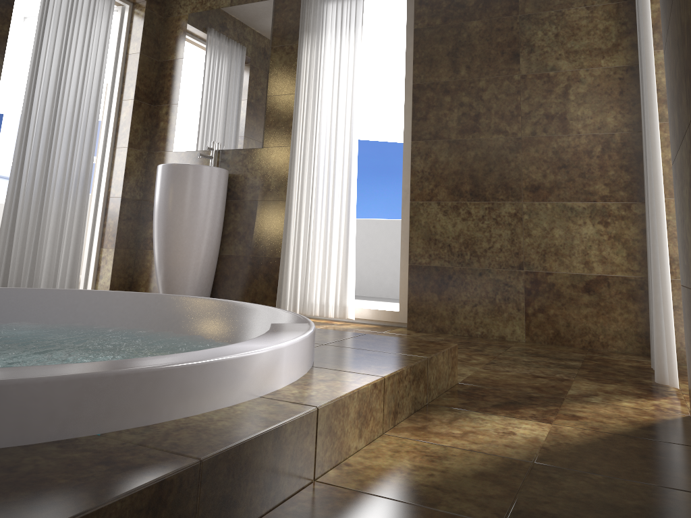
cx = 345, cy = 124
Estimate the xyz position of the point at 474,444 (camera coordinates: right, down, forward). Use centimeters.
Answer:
(29, 71, 130)

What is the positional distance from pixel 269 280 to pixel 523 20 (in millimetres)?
2203

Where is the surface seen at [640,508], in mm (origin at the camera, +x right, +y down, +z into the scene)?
(506, 657, 999)

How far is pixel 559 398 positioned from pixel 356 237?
4535mm

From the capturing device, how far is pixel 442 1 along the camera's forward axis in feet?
11.8

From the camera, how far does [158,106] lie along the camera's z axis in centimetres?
441

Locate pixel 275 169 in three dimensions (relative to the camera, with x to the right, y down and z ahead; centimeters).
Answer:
(-46, 29, 384)

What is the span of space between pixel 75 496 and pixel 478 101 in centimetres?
295

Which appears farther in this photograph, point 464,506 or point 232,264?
point 232,264

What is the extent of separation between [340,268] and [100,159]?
1984 mm

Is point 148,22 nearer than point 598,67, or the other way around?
point 598,67

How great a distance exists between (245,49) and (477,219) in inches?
79.7

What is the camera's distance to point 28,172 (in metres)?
3.42

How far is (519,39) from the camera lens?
3.32 m

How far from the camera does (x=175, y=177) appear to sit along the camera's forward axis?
362cm

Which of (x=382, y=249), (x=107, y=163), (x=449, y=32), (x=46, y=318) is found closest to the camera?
(x=46, y=318)

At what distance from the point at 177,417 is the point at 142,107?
3.63m

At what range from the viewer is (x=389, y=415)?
1.39 metres

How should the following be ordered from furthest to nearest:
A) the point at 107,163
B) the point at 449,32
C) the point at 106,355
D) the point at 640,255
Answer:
the point at 107,163
the point at 449,32
the point at 640,255
the point at 106,355

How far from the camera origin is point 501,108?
3.28m

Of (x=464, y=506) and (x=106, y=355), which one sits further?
(x=106, y=355)

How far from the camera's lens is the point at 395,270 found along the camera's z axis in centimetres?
601

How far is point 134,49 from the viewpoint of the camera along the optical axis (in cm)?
437
